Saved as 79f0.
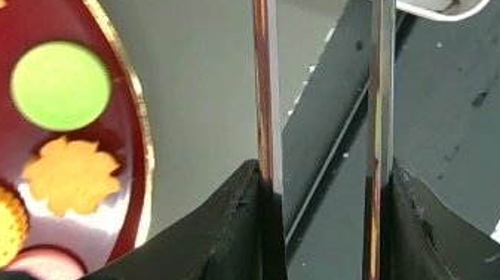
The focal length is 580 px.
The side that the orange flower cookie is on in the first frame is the left.
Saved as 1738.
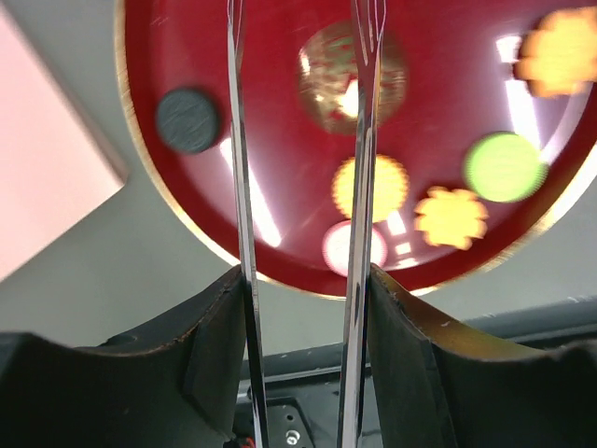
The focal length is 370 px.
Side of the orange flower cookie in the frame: right.
